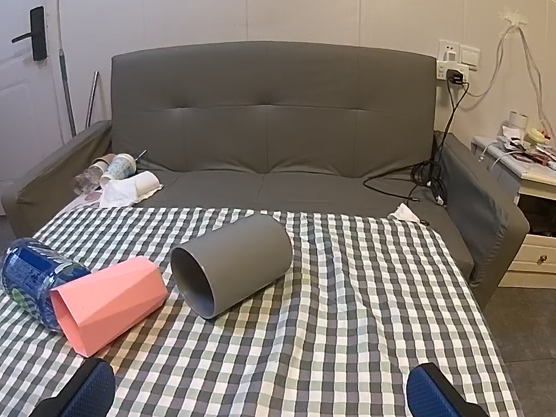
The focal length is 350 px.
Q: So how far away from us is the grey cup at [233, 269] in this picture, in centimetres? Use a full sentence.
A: The grey cup at [233, 269] appears at a camera distance of 30.1 centimetres.
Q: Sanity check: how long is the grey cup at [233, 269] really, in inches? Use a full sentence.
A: The estimated length of the grey cup at [233, 269] is 4.7 inches.
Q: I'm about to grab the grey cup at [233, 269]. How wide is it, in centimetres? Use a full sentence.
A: A gripper closing on the grey cup at [233, 269] needs an opening of about 6.9 centimetres.
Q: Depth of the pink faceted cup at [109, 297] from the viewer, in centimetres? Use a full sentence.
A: The pink faceted cup at [109, 297] lies at roughly 27.0 centimetres from the camera.
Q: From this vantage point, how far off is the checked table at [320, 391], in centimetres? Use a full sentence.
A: The range from the camera to the checked table at [320, 391] is 25.5 centimetres.
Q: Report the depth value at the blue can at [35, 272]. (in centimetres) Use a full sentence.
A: The camera sees the blue can at [35, 272] at a depth of 27.6 centimetres.
